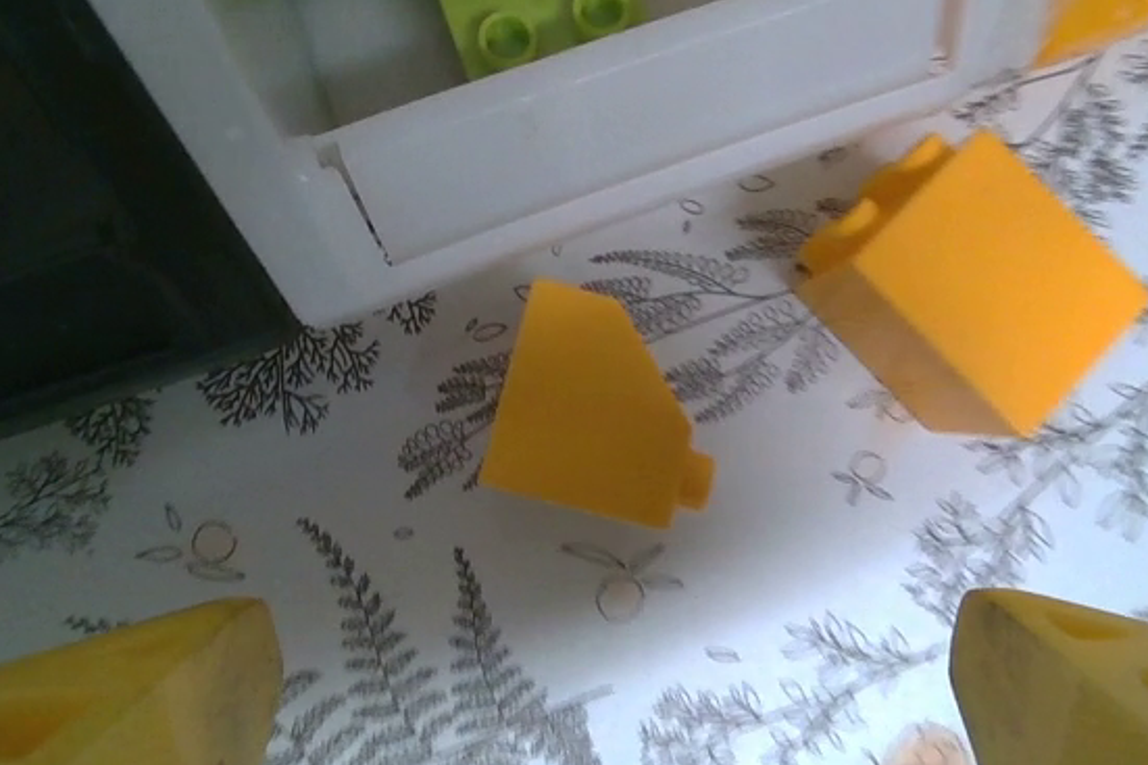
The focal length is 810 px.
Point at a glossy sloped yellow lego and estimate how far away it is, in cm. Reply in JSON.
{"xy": [588, 407], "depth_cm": 11.9}
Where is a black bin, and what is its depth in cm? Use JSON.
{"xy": [51, 232], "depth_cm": 9.8}
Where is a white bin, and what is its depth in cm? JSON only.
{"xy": [634, 115], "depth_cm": 11.2}
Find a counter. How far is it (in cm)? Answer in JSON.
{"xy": [759, 670], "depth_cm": 14.8}
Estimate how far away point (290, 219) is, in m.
0.104
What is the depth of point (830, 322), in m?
0.149
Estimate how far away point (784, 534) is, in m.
0.150
